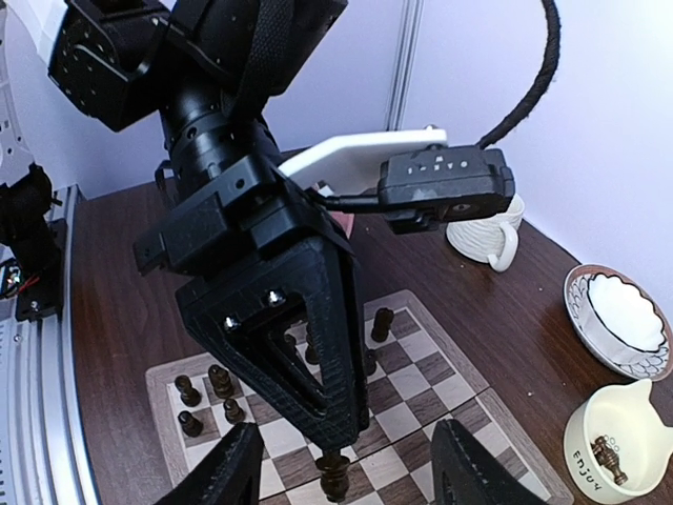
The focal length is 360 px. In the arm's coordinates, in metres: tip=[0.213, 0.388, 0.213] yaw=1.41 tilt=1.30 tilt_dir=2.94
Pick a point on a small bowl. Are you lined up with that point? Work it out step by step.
Small bowl: at (632, 362)
Spot straight below the gripper: (333, 484)
Offset right in the image ≈ 0.367 m
Offset up in the image ≈ 0.120 m
Image right, in the arm's axes = (cos(yaw), sin(yaw)) = (cos(1.41), sin(1.41)) = (0.160, 0.987)
Image up, in the arm's axes = (-sin(yaw), cos(yaw)) = (-0.987, 0.160)
Move = offset right × image right + offset up × image up = 0.367 × (0.160, 0.987) + 0.120 × (-0.987, 0.160) = (-0.060, 0.381) m
Goal = tip + move = (0.213, 0.388) + (-0.060, 0.381) = (0.153, 0.769) m
Length of the move = √((-0.060)² + 0.381²) = 0.386 m
Lined up (within 0.02 m)? 0.386 ≥ 0.02, so no
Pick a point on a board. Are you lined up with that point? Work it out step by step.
Board: at (424, 383)
Spot straight below the gripper: (333, 484)
Offset right in the image ≈ 0.090 m
Offset up in the image ≈ 0.121 m
Image right, in the arm's axes = (cos(yaw), sin(yaw)) = (cos(1.41), sin(1.41)) = (0.160, 0.987)
Image up, in the arm's axes = (-sin(yaw), cos(yaw)) = (-0.987, 0.160)
Move = offset right × image right + offset up × image up = 0.090 × (0.160, 0.987) + 0.121 × (-0.987, 0.160) = (-0.105, 0.108) m
Goal = tip + move = (0.213, 0.388) + (-0.105, 0.108) = (0.108, 0.496) m
Length of the move = √((-0.105)² + 0.108²) = 0.151 m
Lined up (within 0.02 m)? 0.151 ≥ 0.02, so no
